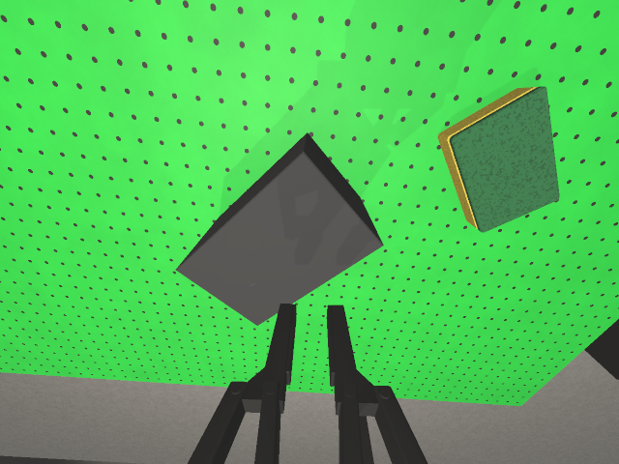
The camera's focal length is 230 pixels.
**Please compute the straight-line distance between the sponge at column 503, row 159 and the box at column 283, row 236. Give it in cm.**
19.6 cm

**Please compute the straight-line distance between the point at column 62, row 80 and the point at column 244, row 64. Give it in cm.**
15.7 cm

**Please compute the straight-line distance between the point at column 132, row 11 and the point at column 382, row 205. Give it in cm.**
26.3 cm

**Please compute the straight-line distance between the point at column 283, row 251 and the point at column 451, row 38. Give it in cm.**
20.8 cm

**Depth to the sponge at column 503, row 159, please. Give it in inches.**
7.6 in

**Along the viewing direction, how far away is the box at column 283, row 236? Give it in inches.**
6.2 in

